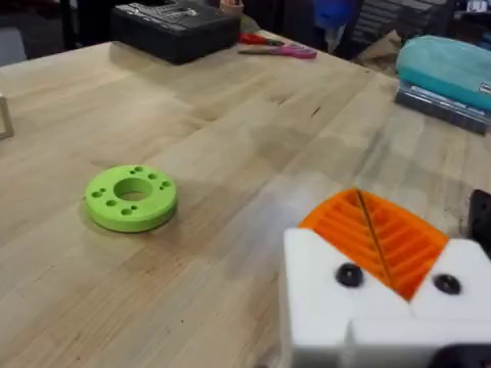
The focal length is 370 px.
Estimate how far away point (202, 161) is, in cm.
47.9
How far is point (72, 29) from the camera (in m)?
2.58
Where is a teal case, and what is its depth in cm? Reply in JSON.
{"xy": [446, 65], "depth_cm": 75.2}
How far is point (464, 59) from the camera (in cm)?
75.1
